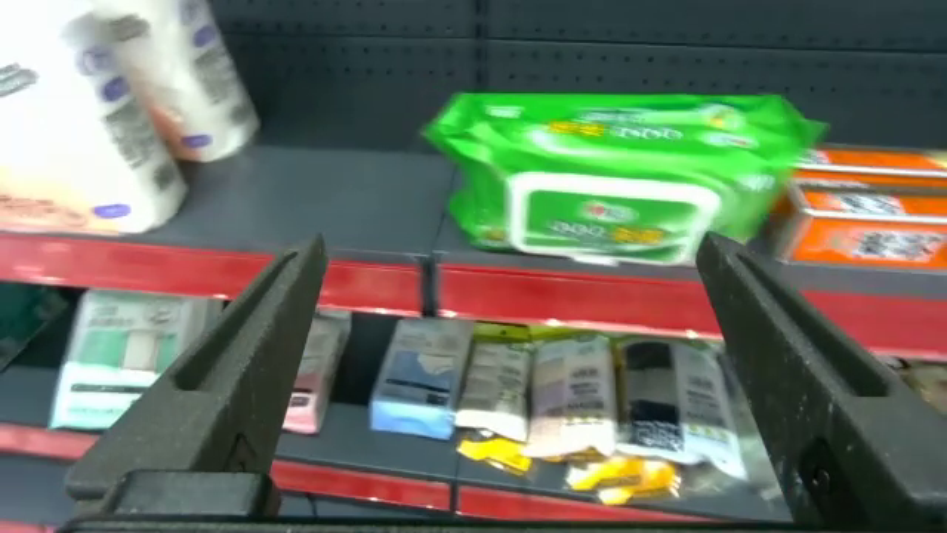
Question: Along its longest axis, how long is the green wipes pack located at (x=607, y=175) (inches)?
Answer: 7 inches end to end.

